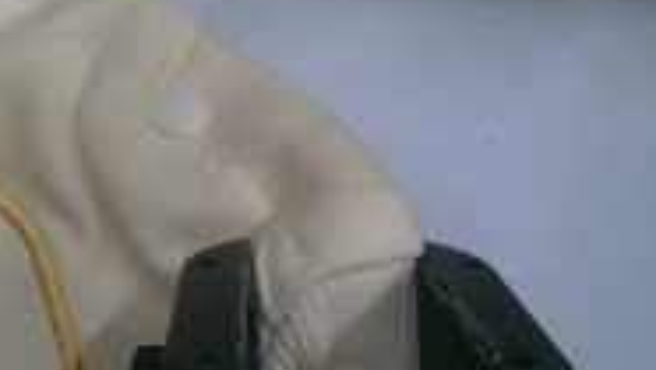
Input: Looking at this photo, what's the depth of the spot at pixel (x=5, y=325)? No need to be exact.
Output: 4 inches
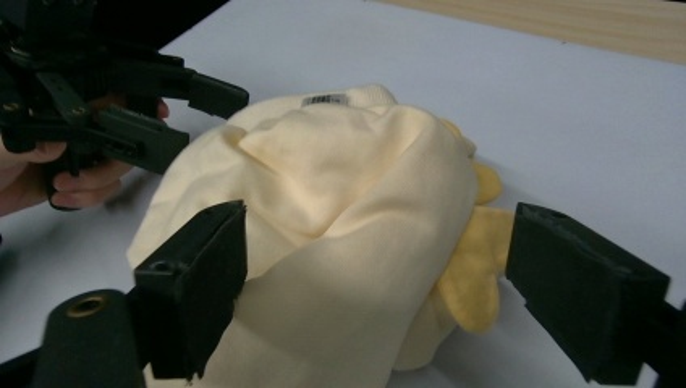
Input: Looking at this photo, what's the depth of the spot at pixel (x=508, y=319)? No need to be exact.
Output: 6 inches
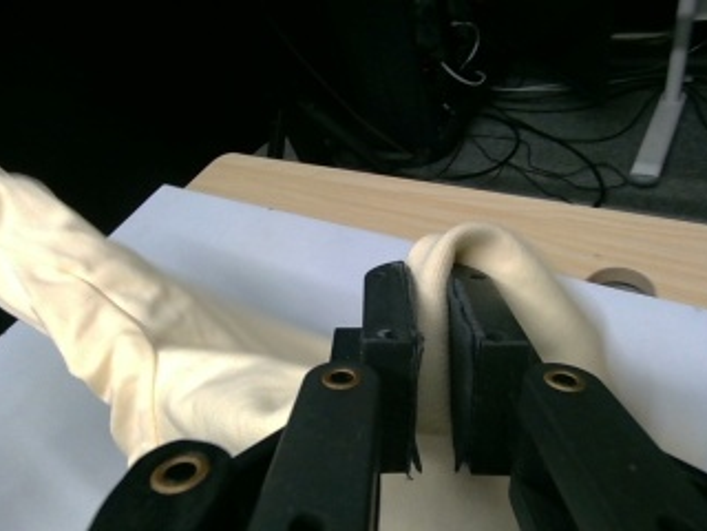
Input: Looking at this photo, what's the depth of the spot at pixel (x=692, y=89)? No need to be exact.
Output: 56 inches
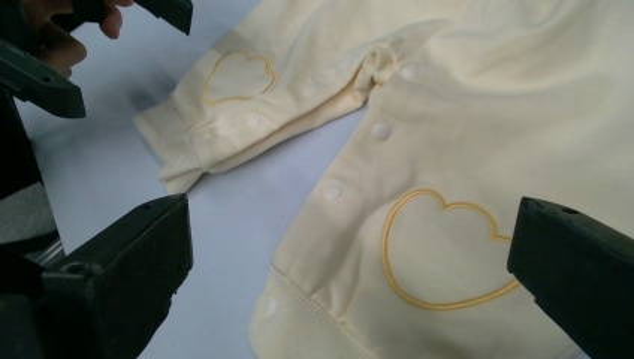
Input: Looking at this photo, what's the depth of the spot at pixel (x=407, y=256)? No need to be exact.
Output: 6 inches
